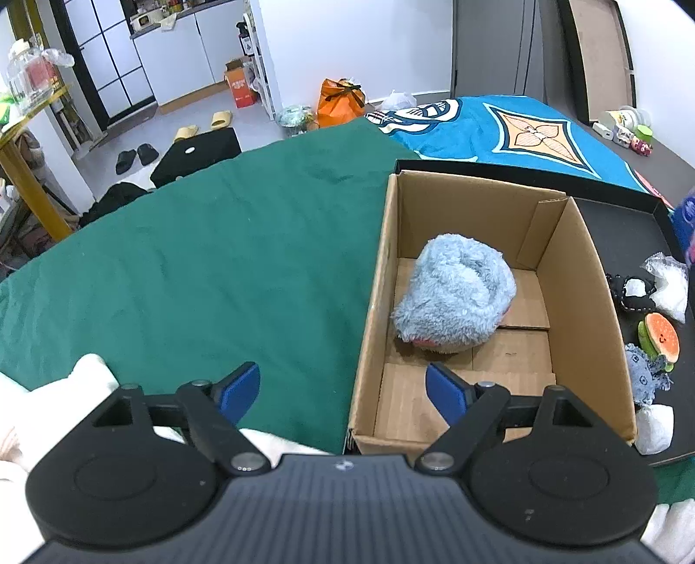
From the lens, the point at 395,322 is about 21.8 centimetres away.
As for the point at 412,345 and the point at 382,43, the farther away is the point at 382,43.
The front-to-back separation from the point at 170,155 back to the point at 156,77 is 72.9 centimetres.
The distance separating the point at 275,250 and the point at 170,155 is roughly 95.7 centimetres.
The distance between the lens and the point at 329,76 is 118.9 centimetres.
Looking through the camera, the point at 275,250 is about 34.4 centimetres away.
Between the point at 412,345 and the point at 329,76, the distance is 136.2 centimetres.
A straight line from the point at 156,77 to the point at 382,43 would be 173.6 centimetres long.
